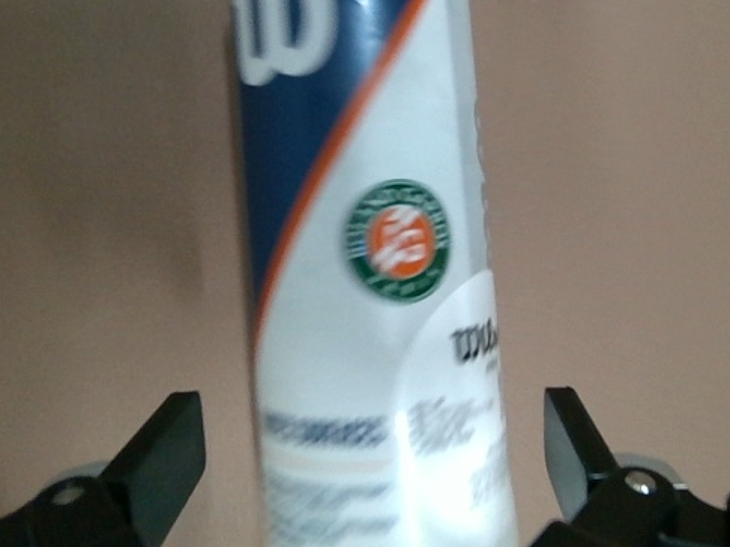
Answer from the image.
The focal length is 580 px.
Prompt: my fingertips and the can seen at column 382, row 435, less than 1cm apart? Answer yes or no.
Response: No.

